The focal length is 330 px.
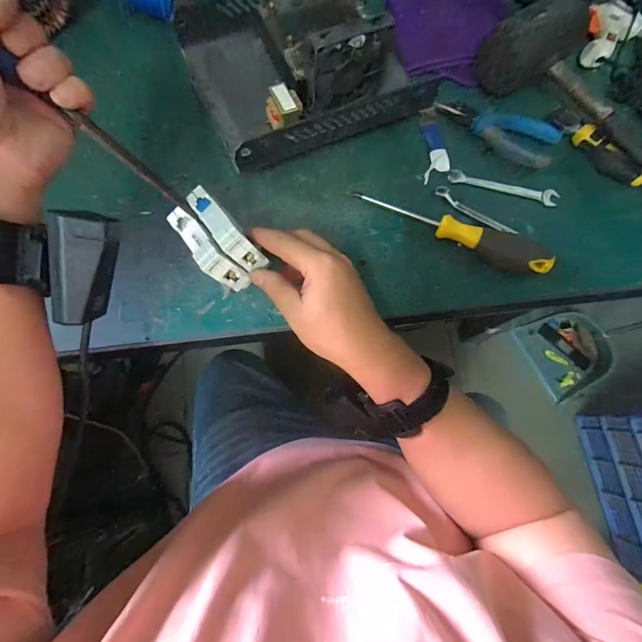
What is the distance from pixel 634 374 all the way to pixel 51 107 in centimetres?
145.8

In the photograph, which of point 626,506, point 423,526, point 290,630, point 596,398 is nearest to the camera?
point 290,630

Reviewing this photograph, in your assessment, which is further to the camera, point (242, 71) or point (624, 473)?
point (624, 473)

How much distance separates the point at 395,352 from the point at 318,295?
7.4cm

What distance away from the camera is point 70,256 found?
196mm

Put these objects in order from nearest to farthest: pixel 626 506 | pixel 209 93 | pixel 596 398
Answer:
pixel 209 93
pixel 626 506
pixel 596 398

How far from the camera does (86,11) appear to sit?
1.324 ft

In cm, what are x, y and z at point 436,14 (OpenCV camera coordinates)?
(13.9, -36.9, 39.4)

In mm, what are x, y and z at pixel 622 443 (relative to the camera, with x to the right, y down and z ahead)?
(909, 369, 987)

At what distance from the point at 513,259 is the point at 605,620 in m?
0.29

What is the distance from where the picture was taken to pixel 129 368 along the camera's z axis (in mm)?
995

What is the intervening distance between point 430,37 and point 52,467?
57.1cm

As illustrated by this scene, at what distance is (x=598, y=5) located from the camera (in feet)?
1.37

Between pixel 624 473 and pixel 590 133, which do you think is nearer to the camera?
pixel 590 133

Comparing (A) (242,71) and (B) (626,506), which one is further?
(B) (626,506)

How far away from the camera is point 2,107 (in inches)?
7.11

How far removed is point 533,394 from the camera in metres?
1.19

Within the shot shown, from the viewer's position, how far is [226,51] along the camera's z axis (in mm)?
377

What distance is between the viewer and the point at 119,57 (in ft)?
1.29

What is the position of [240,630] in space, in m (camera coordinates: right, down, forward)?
(-0.043, 0.165, 0.175)

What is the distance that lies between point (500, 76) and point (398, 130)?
0.418ft

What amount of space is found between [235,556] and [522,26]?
56.1cm

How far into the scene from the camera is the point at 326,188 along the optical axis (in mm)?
357
